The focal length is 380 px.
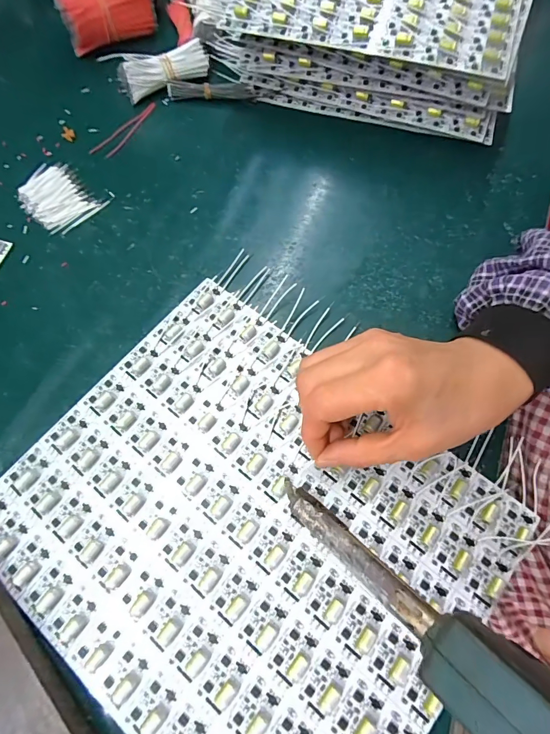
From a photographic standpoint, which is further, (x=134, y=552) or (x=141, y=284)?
(x=141, y=284)

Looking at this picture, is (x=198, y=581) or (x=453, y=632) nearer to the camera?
(x=453, y=632)

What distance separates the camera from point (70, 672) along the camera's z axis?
21.5cm

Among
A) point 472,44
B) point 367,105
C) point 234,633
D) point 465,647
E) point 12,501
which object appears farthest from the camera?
point 367,105

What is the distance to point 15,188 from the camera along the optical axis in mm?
340

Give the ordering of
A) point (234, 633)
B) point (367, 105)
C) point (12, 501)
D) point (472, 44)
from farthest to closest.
point (367, 105) → point (472, 44) → point (12, 501) → point (234, 633)

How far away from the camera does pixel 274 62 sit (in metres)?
0.357

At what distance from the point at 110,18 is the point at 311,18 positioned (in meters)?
0.221

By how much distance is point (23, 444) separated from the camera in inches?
10.29

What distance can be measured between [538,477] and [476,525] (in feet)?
0.270

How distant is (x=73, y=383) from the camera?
0.277 m

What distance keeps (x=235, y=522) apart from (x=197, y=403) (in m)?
0.085

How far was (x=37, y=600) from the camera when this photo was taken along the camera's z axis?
227 millimetres

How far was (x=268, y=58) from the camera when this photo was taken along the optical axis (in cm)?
35.7

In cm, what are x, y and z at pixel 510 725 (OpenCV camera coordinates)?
(7.4, 11.2, 11.7)

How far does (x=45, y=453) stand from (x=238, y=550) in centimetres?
14.7

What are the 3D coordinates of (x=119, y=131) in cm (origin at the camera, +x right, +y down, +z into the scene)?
(-15.0, -22.8, 36.4)

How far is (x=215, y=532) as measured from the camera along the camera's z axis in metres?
0.240

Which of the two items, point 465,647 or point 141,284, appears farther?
point 141,284

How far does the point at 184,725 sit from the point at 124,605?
0.070m

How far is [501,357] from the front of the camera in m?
0.212

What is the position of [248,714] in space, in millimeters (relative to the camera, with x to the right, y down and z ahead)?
(-14, 191, 206)

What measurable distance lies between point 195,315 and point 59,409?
11.9 cm
